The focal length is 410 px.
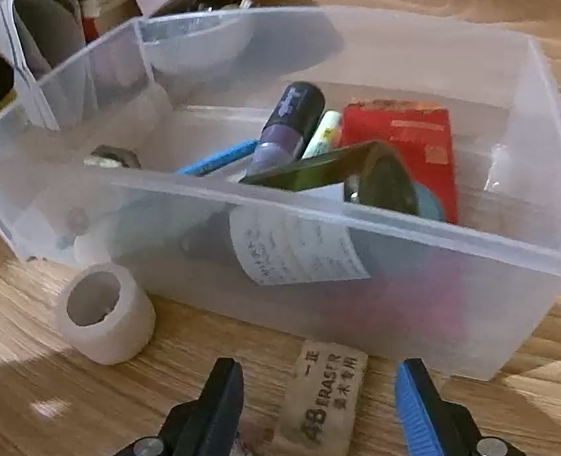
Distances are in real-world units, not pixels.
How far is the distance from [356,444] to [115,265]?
4.59 inches

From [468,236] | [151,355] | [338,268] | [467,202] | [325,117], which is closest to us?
[468,236]

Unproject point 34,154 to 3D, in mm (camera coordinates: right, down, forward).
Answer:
(-140, -45, 201)

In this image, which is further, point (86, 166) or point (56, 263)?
point (56, 263)

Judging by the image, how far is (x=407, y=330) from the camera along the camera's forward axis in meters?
0.121

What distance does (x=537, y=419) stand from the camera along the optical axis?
11.2 centimetres

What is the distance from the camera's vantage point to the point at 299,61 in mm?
234

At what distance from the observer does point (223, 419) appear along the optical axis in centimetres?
8.8

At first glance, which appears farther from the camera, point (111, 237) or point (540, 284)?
point (111, 237)

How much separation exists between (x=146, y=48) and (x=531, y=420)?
31.1 centimetres

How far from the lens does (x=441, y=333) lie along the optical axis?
0.116m

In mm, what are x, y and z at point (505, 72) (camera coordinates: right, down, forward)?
(119, -88, 187)

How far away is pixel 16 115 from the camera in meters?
0.186

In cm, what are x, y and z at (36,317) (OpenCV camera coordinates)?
(-12.6, 4.2, 18.0)

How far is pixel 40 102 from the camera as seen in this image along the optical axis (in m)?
0.199

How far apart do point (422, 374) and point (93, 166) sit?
116mm

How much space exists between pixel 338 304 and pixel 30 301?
0.547ft

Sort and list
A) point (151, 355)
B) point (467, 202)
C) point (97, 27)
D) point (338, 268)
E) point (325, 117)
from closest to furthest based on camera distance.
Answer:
point (338, 268)
point (151, 355)
point (467, 202)
point (325, 117)
point (97, 27)

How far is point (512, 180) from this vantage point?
0.600 feet

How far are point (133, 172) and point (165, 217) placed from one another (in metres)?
0.017

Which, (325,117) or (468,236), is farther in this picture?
(325,117)

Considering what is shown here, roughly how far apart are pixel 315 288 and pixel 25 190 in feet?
0.408

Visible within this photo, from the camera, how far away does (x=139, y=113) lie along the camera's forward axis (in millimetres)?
274
